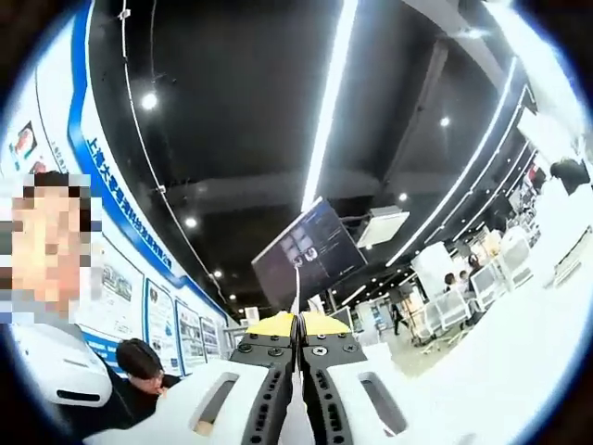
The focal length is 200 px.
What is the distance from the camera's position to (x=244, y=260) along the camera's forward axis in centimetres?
359.9

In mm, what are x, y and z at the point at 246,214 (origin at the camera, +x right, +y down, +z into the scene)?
(-748, -152, 2798)

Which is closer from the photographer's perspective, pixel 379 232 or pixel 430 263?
pixel 379 232

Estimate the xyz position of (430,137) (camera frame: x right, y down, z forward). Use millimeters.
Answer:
(2065, -1354, 2283)

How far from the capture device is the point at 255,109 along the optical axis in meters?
1.75

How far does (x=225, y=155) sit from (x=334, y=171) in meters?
1.45

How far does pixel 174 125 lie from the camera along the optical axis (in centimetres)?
156.9

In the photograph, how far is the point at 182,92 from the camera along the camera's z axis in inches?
53.01

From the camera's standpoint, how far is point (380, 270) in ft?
16.10

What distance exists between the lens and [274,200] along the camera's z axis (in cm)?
272.7

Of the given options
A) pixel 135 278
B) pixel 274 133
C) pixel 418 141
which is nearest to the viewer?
pixel 135 278

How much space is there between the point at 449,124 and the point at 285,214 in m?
3.13

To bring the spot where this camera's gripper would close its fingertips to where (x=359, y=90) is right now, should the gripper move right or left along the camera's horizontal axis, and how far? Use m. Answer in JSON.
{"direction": "right", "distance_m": 0.686}

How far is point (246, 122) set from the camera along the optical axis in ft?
6.04

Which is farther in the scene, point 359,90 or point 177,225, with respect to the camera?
point 177,225

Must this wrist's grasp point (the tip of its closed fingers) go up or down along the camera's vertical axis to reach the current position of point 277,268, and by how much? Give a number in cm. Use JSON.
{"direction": "down", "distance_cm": 17.0}

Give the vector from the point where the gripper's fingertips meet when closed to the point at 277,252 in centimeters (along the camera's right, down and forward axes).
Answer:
(-11.2, 8.7, 87.1)

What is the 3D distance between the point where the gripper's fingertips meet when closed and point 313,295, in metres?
0.78

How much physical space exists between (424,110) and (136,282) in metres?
3.96

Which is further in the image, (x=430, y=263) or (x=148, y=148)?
(x=430, y=263)

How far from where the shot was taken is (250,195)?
101.05 inches

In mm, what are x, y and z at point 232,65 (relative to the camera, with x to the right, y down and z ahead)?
(-616, -1514, 1311)

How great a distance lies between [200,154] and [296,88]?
1.28 m

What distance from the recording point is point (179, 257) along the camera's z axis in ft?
8.67

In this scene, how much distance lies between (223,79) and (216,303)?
448.5 cm

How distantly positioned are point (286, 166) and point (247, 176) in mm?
505

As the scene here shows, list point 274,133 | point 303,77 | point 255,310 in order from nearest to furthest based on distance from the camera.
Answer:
point 303,77
point 274,133
point 255,310
